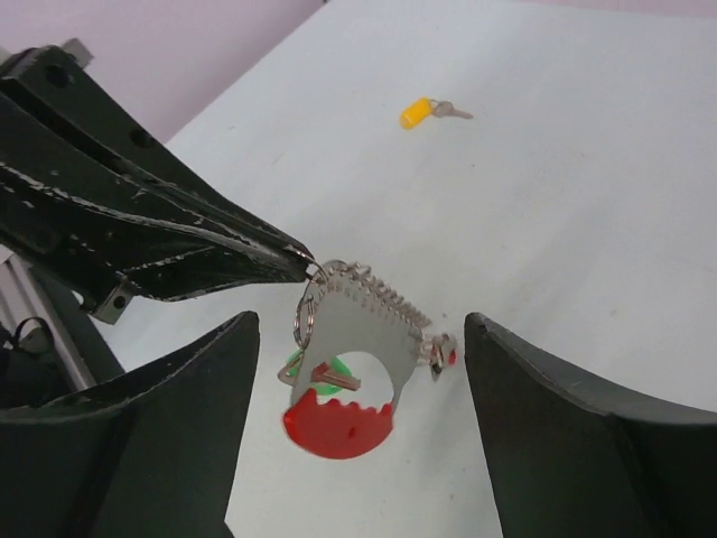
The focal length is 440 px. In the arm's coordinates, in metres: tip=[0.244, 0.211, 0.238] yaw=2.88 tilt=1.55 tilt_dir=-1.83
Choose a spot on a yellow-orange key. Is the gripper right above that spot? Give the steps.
Yellow-orange key: at (419, 111)
Spot straight below the gripper: (461, 473)
Error right in the picture ≈ 0.012 m, after correcting for the viewing angle (in raw pixels, the point is left of the landing spot)
Error up in the picture ≈ 0.407 m
Picture right, in the arm's axes = (cos(yaw), sin(yaw)) = (cos(2.88), sin(2.88)) = (-0.966, 0.259)
Picture up, in the arm's axes = (-sin(yaw), cos(yaw)) = (-0.259, -0.966)
Move = error right * picture right + error up * picture up = 0.012 * (-0.966, 0.259) + 0.407 * (-0.259, -0.966) = (-0.117, -0.390) m
New position = tip + move = (0.244, 0.211) + (-0.117, -0.390) = (0.127, -0.179) m
Distance to move = sqrt((-0.117)^2 + (-0.390)^2) = 0.407 m
Lined up (within 0.02 m)? 0.407 >= 0.02, so no
